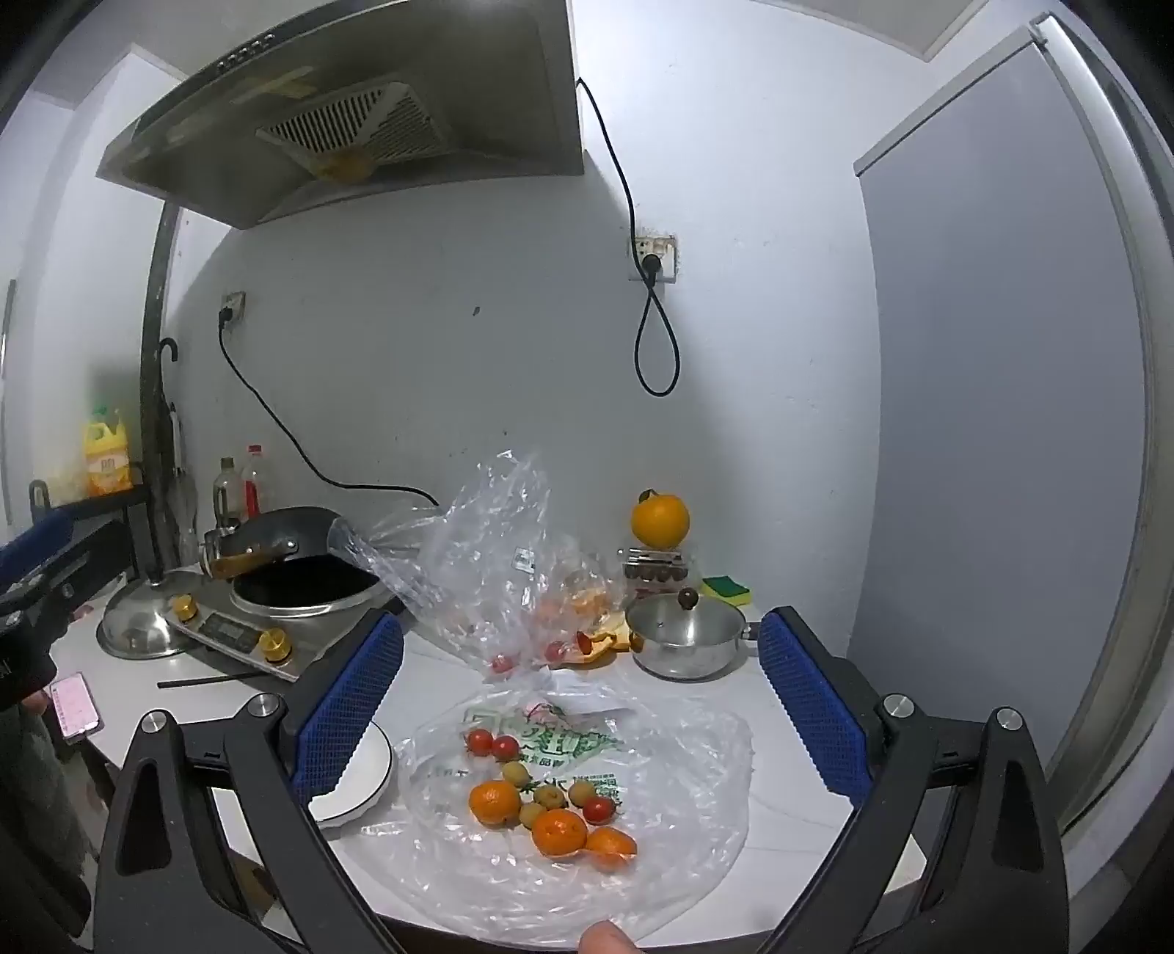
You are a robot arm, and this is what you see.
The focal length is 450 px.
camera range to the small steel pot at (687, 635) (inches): 21.7
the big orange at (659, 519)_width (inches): 3.8
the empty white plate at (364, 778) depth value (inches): 12.7
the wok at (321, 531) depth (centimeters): 64.9
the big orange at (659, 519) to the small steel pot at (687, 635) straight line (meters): 0.207
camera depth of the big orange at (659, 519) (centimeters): 70.3
